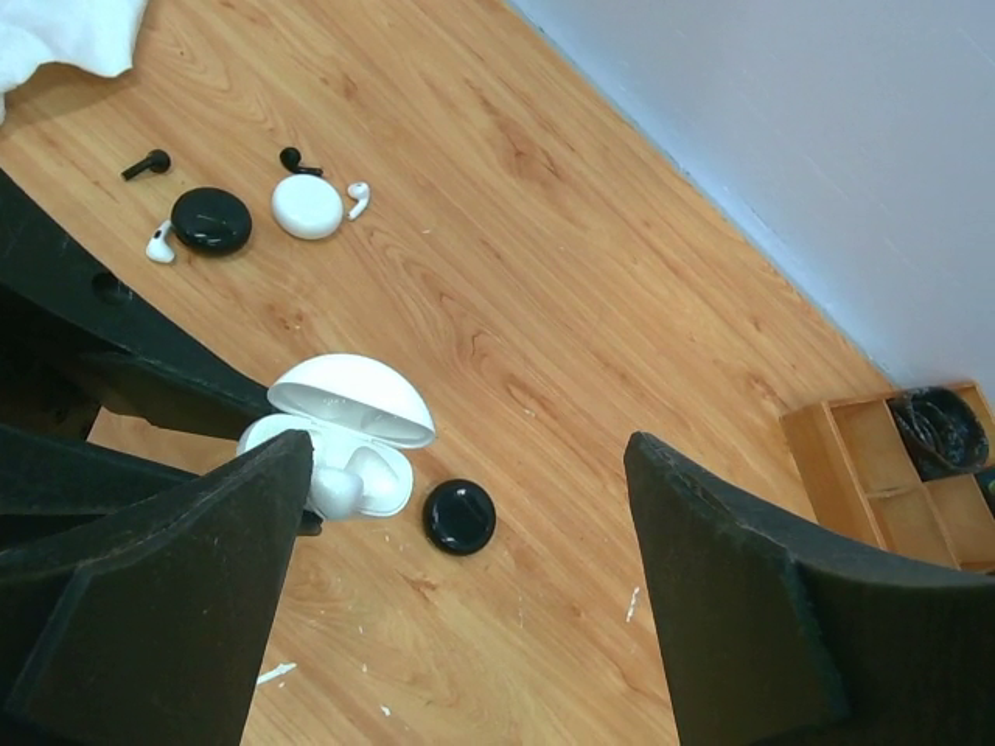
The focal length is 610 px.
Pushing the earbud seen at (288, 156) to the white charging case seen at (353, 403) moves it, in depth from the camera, closer
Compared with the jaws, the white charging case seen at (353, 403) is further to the left in the image.
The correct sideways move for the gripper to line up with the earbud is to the left.
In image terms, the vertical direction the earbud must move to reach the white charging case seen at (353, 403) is down.
